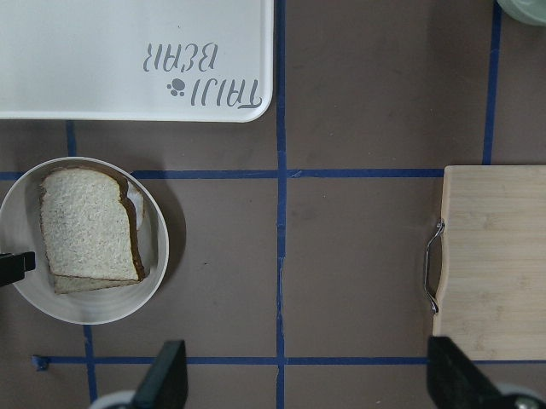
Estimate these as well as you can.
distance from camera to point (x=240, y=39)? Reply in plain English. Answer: Depth: 43.7 centimetres.
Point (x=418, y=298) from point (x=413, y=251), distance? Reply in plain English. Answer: Best guess: 6.0 centimetres.
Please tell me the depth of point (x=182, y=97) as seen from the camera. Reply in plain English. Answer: It's 44.9 centimetres away.
